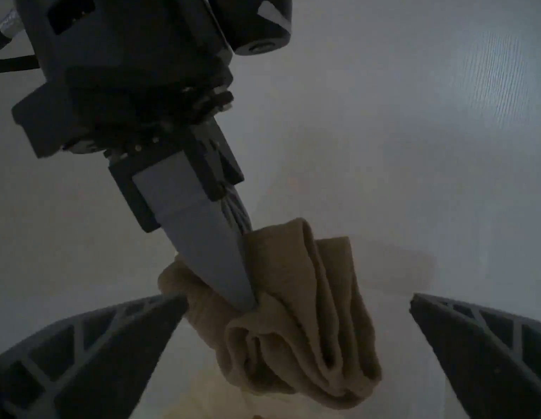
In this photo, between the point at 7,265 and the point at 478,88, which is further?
the point at 7,265

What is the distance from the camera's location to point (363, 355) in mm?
136

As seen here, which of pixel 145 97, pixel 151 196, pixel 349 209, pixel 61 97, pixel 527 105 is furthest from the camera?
pixel 349 209

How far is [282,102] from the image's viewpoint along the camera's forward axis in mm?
569

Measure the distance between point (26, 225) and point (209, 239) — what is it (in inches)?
21.78

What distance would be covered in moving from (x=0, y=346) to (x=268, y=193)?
478mm

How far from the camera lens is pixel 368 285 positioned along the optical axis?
0.517 meters

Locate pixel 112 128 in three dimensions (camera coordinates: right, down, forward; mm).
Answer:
(-50, -26, 109)

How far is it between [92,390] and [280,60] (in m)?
0.576

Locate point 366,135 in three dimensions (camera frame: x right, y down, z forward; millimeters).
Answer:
(142, -112, 502)

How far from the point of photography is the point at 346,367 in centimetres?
13.5

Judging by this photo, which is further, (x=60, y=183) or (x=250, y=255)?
(x=60, y=183)

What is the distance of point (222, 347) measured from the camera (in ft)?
0.522

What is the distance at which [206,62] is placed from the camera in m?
0.131

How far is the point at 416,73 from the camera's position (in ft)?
1.504

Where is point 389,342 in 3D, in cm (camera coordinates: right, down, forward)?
(14.6, 16.6, 40.9)

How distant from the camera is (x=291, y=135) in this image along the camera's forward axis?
565 mm

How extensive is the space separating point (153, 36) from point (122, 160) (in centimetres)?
4.9

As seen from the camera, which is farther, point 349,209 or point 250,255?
point 349,209

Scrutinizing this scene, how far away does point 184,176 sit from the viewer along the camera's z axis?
0.459 feet

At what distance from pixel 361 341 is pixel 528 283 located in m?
0.406

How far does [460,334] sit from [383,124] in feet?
1.484

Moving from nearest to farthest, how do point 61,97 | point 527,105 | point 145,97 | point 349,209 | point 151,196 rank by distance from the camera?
1. point 61,97
2. point 145,97
3. point 151,196
4. point 527,105
5. point 349,209
